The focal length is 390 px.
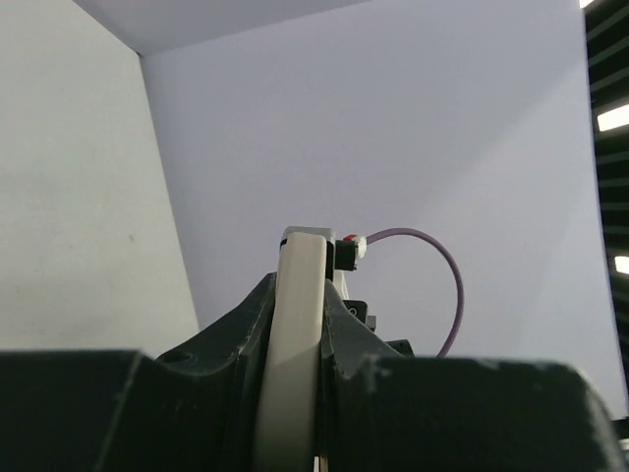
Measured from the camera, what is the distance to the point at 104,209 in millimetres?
568

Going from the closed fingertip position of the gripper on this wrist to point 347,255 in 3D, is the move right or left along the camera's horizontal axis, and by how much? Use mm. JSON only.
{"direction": "right", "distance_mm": 32}

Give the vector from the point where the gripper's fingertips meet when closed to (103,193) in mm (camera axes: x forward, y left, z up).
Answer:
(424, 307, 88)

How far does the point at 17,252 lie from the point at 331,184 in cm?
57.9

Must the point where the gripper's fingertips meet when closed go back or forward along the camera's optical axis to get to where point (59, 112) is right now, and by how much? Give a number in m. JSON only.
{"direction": "forward", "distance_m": 0.361}

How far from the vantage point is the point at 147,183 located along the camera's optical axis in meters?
0.72

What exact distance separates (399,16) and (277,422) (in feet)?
2.98

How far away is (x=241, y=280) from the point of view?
856 mm

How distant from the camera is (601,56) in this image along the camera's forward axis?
95.6cm

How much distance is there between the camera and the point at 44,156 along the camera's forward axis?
18.36 inches

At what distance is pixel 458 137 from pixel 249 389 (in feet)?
2.83

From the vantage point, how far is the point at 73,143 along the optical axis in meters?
0.53

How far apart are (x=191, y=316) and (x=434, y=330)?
0.54 metres

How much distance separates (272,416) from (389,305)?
814 millimetres

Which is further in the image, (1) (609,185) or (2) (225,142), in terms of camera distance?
(1) (609,185)

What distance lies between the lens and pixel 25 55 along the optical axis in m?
0.47

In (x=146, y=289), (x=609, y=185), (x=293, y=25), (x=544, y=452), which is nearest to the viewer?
(x=544, y=452)

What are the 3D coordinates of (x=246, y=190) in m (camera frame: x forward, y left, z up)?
(0.841, 0.144, 0.109)

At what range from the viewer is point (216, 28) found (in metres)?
0.78

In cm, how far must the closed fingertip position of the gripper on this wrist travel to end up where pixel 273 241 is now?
70.5

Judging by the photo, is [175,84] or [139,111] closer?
[139,111]

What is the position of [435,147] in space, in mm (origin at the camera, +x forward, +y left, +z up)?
(834, -267, 200)

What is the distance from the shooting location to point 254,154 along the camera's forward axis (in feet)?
2.75

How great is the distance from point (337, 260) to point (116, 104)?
1.870 ft

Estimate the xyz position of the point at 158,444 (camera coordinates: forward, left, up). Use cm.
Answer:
(4.1, 1.7, -2.2)

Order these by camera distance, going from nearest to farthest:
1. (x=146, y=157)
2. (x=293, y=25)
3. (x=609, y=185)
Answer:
(x=146, y=157), (x=293, y=25), (x=609, y=185)

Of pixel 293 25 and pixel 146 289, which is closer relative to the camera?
pixel 146 289
